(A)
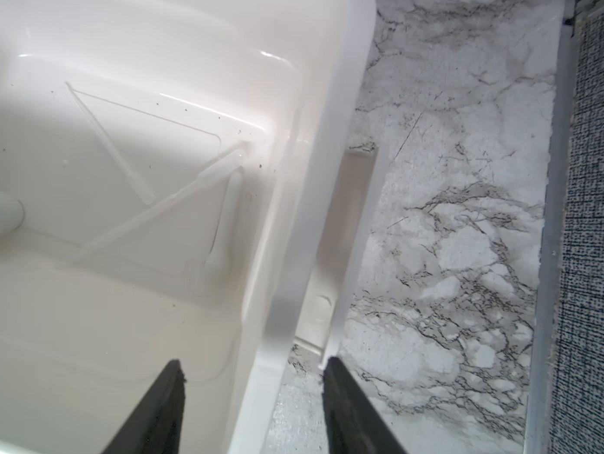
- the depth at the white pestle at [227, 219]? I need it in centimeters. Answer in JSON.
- {"estimate_cm": 28.1}
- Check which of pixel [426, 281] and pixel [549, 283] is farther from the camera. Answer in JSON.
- {"estimate": "pixel [549, 283]"}
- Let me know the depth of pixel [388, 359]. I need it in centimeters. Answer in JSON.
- {"estimate_cm": 31.3}
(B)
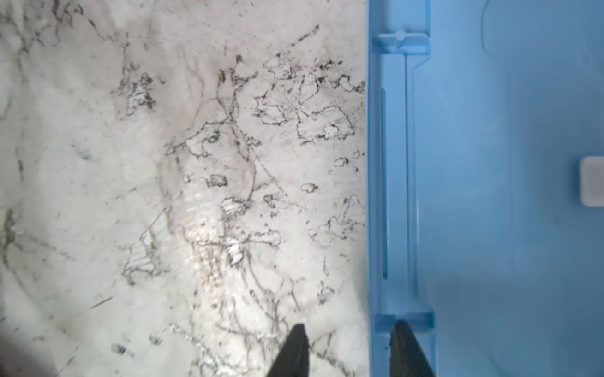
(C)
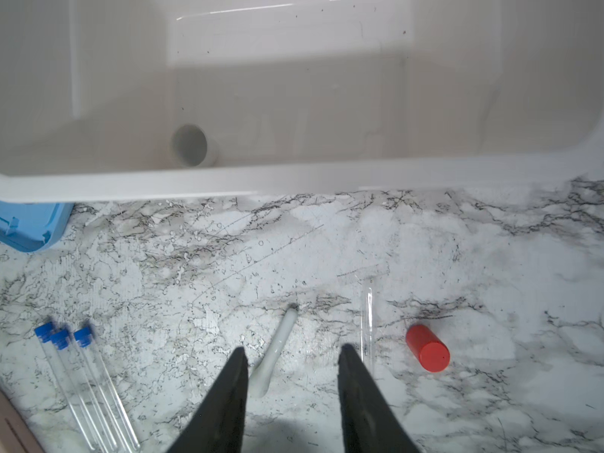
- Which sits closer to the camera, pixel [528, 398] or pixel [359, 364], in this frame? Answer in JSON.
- {"estimate": "pixel [359, 364]"}
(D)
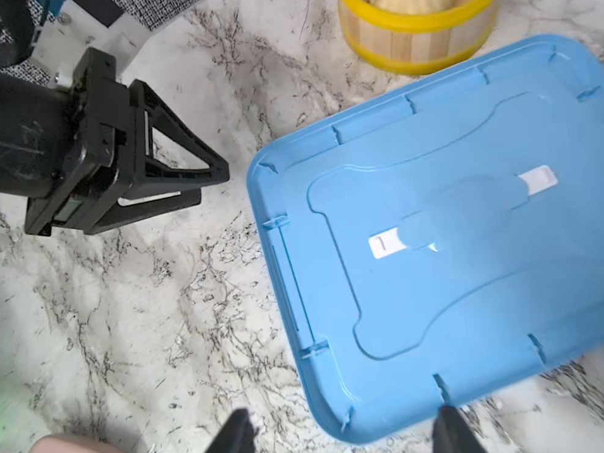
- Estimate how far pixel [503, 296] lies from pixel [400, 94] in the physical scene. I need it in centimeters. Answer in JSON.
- {"estimate_cm": 19.0}
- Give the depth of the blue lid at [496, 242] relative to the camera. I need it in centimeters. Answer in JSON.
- {"estimate_cm": 31.9}
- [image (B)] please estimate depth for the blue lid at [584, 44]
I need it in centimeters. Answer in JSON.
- {"estimate_cm": 10.6}
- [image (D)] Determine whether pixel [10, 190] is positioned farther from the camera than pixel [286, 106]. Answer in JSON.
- {"estimate": false}
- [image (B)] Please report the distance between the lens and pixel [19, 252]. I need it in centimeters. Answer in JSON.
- {"estimate_cm": 15.7}
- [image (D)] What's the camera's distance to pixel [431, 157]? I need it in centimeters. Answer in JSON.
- {"estimate_cm": 35.4}
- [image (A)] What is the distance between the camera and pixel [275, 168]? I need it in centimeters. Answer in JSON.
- {"estimate_cm": 28.9}
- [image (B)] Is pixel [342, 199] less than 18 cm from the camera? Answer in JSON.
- {"estimate": true}
